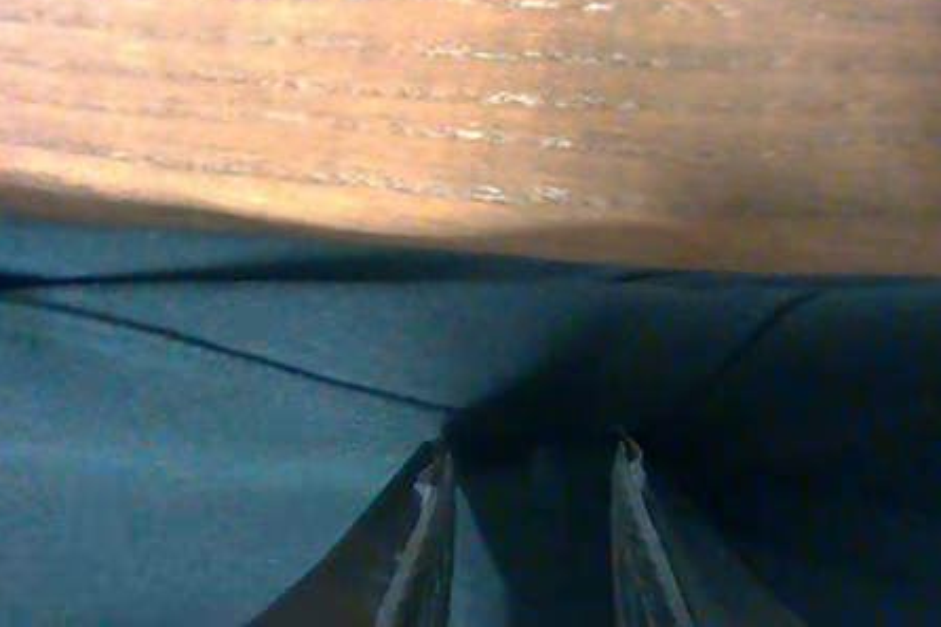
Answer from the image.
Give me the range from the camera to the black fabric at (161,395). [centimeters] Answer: 11.9 cm
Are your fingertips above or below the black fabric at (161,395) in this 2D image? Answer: below
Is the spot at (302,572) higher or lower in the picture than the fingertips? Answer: lower
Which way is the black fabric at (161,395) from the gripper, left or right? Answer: left
